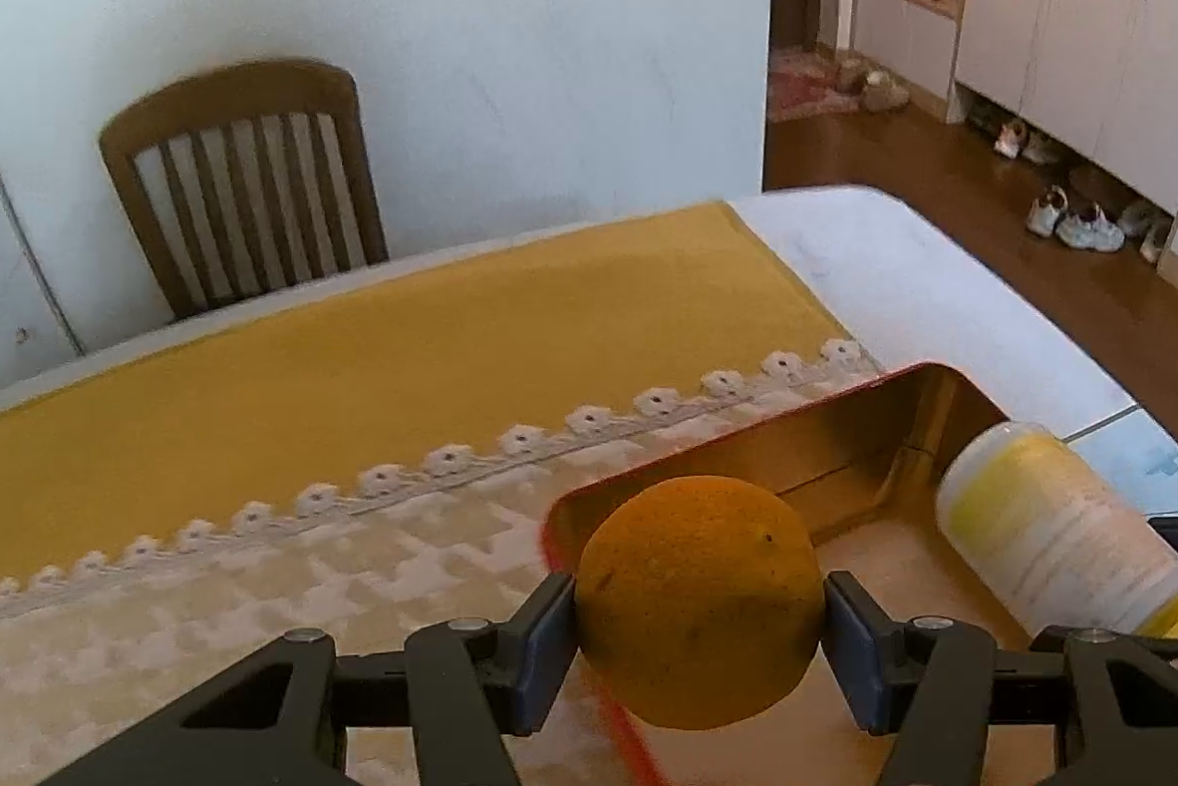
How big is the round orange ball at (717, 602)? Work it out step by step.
Physical span ≈ 4.6 cm
Edge pixels: (576, 602), (823, 602)
Span in the image = 823 − 576 = 247 px
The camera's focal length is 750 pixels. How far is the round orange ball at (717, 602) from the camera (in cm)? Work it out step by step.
Distance from the camera = focal length × physical span ÷ span in the image = 750 × 4.6 ÷ 247 = 14.0 cm
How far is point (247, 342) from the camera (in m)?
0.400
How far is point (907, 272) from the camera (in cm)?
46.0
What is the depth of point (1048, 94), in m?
1.938
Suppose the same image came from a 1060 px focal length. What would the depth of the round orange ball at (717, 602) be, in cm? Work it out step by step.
Distance from the camera = focal length × physical span ÷ span in the image = 1060 × 4.6 ÷ 247 = 19.7 cm
